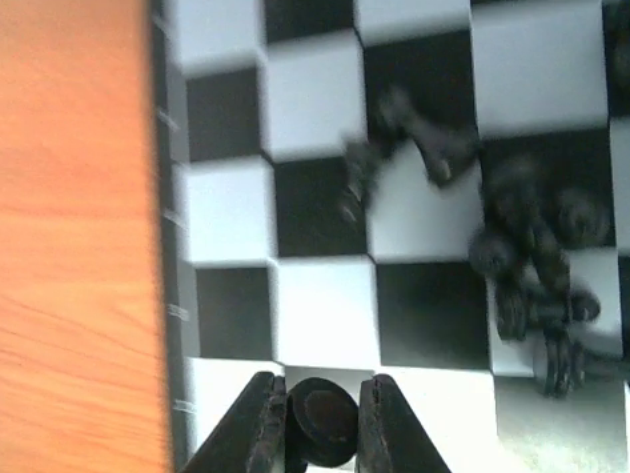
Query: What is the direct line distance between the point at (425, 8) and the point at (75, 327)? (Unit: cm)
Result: approx 17.9 cm
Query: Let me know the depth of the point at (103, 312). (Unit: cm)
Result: Looks like 20.9 cm.
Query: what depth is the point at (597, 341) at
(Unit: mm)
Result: Maybe 131 mm.
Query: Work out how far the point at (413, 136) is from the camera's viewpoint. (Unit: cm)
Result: Somewhere near 13.8 cm.
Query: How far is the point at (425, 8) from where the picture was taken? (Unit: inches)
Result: The camera is 5.6 in from the point at (425, 8).
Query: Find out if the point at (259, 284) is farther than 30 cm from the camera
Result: No
